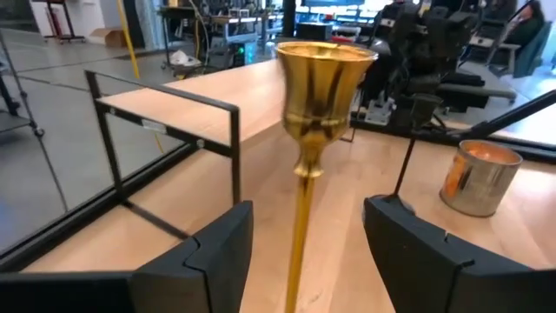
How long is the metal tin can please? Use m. 0.114 metres
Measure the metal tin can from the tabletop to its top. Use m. 0.086 metres
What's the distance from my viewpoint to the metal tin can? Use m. 0.381 metres
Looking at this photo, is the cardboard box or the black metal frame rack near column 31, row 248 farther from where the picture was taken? the cardboard box
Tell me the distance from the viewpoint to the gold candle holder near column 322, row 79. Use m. 0.083 metres
